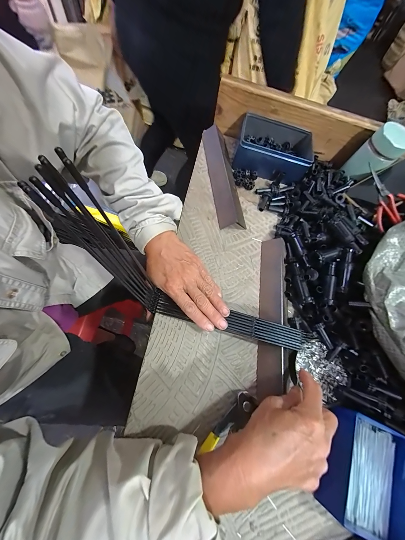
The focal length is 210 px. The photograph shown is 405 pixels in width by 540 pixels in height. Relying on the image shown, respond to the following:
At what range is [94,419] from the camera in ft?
1.28

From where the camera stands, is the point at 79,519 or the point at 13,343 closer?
the point at 79,519

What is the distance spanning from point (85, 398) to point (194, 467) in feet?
1.13

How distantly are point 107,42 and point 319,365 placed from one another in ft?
4.17

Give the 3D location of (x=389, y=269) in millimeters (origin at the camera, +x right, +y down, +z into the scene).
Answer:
(263, -1, 291)

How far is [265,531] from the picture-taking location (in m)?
0.23

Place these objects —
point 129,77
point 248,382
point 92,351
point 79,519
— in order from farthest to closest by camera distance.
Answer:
point 129,77 > point 92,351 > point 248,382 > point 79,519

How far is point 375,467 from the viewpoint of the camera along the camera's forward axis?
252 millimetres

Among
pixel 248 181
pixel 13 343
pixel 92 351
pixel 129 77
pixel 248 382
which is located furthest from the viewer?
pixel 129 77

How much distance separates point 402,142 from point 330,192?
13.3 cm

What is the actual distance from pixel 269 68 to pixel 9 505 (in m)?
1.05

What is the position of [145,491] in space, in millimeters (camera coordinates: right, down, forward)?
(-46, 178, 165)

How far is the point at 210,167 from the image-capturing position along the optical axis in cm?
41.5

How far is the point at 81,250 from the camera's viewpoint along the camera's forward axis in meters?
0.51

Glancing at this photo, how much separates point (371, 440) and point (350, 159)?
49.6 centimetres

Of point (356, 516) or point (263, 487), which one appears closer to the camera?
point (263, 487)

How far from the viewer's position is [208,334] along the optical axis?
298 millimetres

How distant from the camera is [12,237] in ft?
0.73

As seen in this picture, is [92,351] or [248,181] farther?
[92,351]

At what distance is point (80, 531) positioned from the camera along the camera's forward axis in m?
0.15

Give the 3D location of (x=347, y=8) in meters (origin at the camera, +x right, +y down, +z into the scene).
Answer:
(1.072, -1.928, 1.518)

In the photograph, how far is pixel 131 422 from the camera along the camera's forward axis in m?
0.24

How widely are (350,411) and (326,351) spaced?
0.261ft
